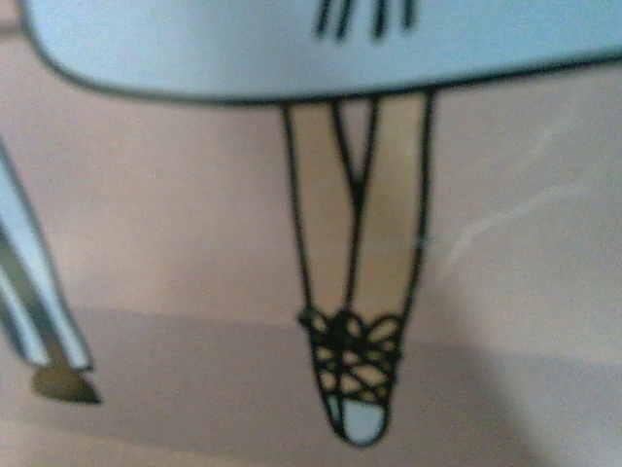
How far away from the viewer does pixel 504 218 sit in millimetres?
104
